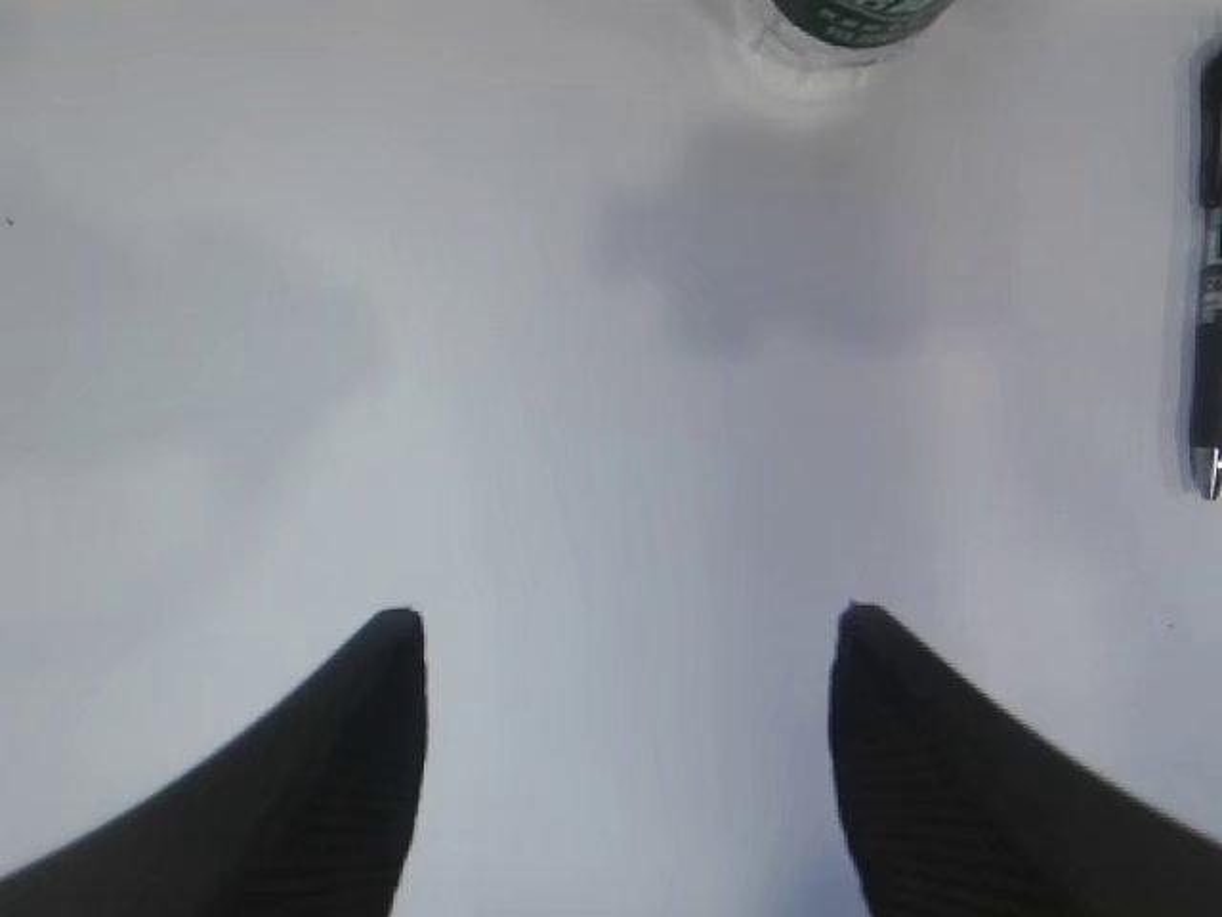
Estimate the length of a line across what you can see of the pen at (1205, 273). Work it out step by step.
Real size ≈ 12.5 cm
Edges: (1205, 69), (1205, 497)
Apparent size = 497 - 69 = 428 px
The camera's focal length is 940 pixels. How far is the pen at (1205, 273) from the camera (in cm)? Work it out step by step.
Depth = focal length · real size / apparent size = 940 · 12.5 / 428 = 27.5 cm
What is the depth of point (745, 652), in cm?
27.5
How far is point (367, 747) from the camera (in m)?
0.10
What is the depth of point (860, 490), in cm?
27.5
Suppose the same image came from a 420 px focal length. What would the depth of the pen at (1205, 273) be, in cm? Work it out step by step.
Depth = focal length · real size / apparent size = 420 · 12.5 / 428 = 12.3 cm
